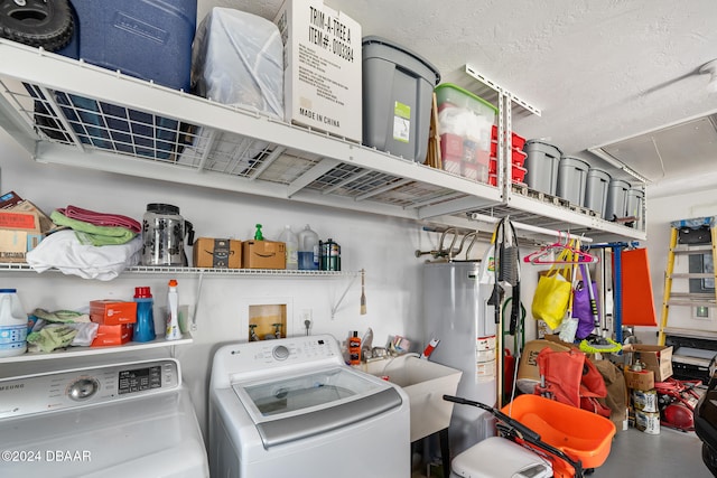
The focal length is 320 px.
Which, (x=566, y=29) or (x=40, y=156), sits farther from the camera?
(x=566, y=29)

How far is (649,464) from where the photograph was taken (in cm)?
231

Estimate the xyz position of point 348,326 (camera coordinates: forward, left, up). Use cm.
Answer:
(218, 6, -59)

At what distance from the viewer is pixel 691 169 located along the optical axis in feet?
10.9

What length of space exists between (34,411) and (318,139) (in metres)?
1.34

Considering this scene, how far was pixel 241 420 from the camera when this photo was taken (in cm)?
108

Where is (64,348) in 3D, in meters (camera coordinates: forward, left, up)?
(1.12, 1.02, -0.38)

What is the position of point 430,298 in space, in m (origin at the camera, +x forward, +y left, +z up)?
(2.46, -0.55, -0.45)

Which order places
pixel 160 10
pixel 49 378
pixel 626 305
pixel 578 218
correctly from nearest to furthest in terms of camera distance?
pixel 160 10
pixel 49 378
pixel 578 218
pixel 626 305

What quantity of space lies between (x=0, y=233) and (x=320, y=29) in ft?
4.12

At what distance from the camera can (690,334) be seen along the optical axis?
11.5 feet

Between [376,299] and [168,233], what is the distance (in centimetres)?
143

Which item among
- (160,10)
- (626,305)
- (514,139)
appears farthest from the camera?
(626,305)

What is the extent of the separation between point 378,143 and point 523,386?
2362 mm

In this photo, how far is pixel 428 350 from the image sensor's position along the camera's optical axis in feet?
7.79

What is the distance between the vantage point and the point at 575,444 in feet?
6.34

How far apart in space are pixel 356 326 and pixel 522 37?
6.12 ft

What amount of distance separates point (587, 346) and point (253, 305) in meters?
2.37

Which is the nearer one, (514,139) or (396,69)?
(396,69)

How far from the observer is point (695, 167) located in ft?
10.7

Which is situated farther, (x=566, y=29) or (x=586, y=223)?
(x=586, y=223)

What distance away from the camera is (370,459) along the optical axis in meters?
1.20

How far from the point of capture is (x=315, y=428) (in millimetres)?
1088
